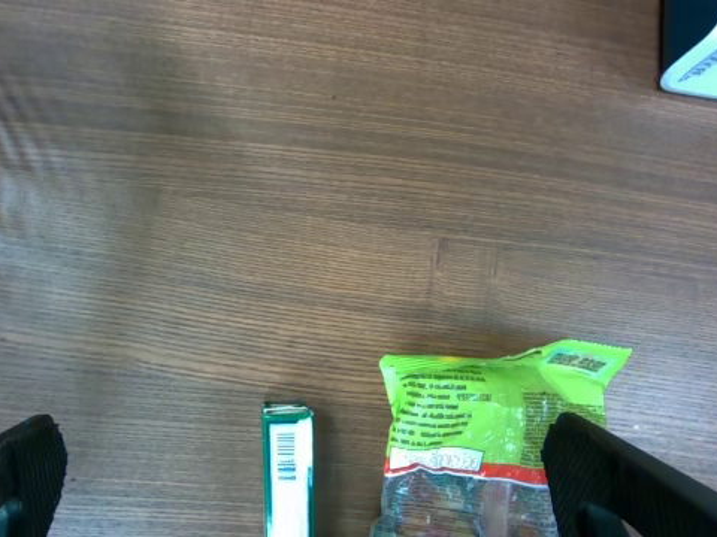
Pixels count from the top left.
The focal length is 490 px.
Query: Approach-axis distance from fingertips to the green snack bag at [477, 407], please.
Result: About 115 mm along the axis.
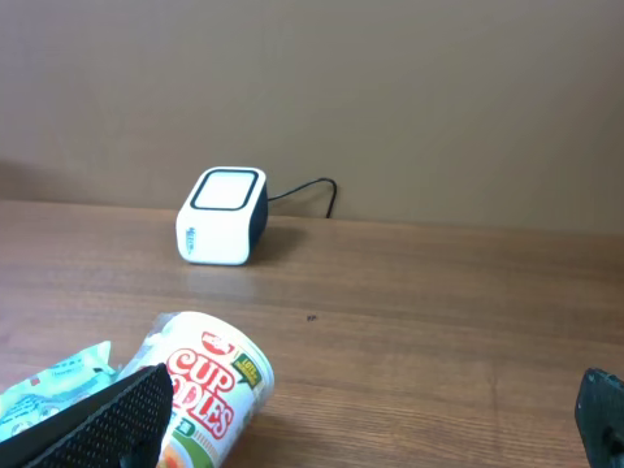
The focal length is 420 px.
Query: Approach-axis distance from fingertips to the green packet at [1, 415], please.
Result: About 130 mm along the axis.
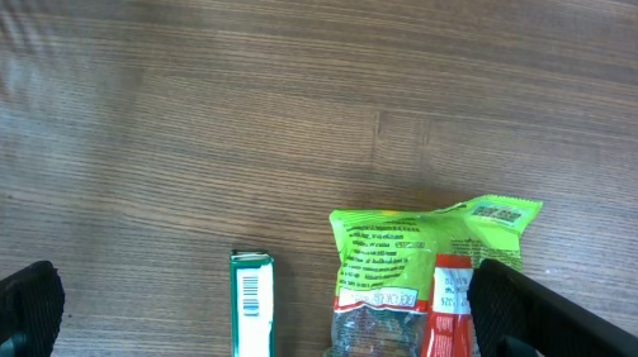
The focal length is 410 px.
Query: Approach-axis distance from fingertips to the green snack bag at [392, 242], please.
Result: About 118 mm along the axis.
